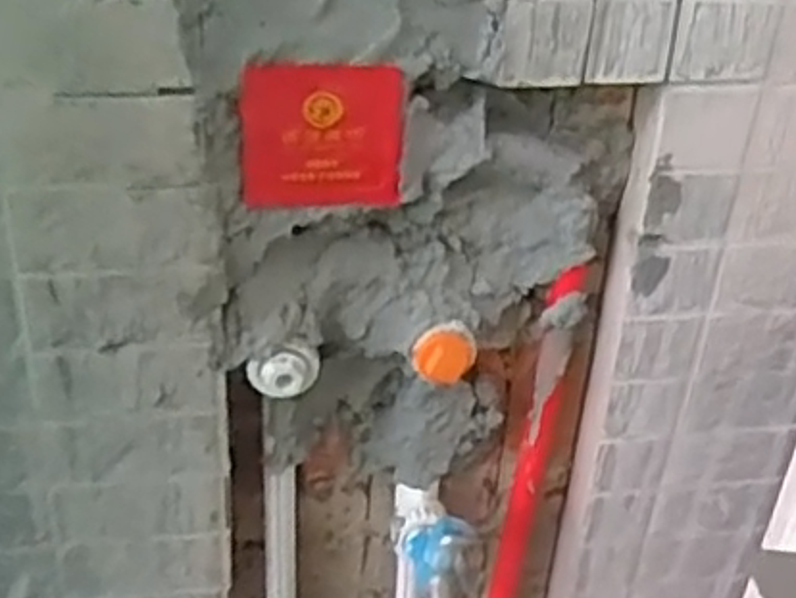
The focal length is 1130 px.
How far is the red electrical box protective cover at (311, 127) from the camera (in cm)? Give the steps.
Edges: (240, 135), (404, 135)
Real span ~ 8.4 cm
Span in pixels = 404 - 240 = 164 px
Distance from the camera = focal length * real span / span in pixels = 1130 * 8.4 / 164 = 57.9 cm
